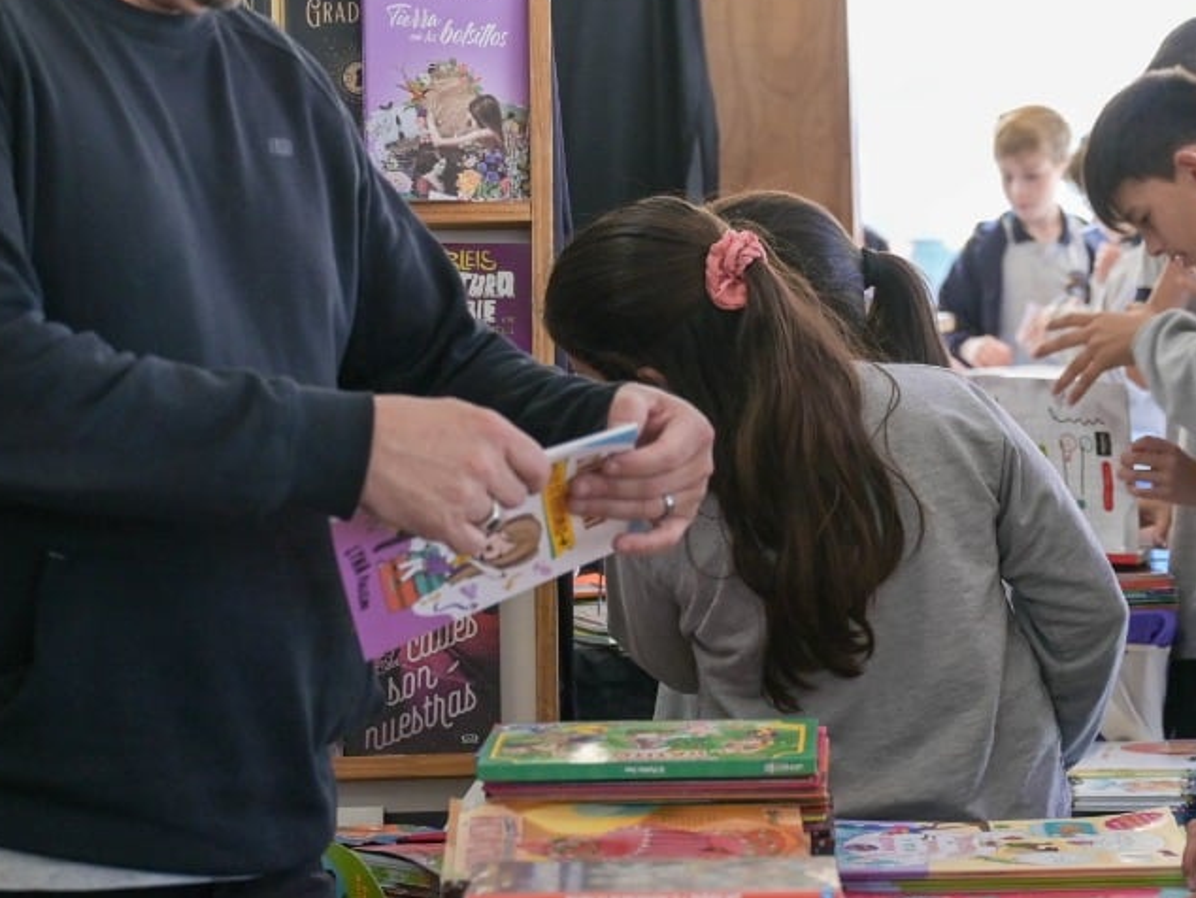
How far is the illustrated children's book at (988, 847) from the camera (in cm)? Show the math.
Opposite edges: (836, 851), (1183, 847)
Actual size ~ 28.6 cm
Size in pixels = sqrt((1183 - 836)**2 + (851 - 847)**2) = 347 px
Focal length ~ 2730 px
Distance = focal length * actual size / size in pixels = 2730 * 28.6 / 347 = 225.0 cm
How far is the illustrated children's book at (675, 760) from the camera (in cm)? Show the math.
Opposite edges: (477, 758), (830, 758)
Actual size ~ 26.9 cm
Size in pixels = 830 - 477 = 353 px
Distance = focal length * actual size / size in pixels = 2730 * 26.9 / 353 = 208.0 cm
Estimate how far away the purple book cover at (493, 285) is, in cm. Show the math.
Opposite edges: (521, 233), (522, 352)
Actual size ~ 16.2 cm
Size in pixels = sqrt((522 - 521)**2 + (352 - 233)**2) = 119 px
Distance = focal length * actual size / size in pixels = 2730 * 16.2 / 119 = 371.6 cm
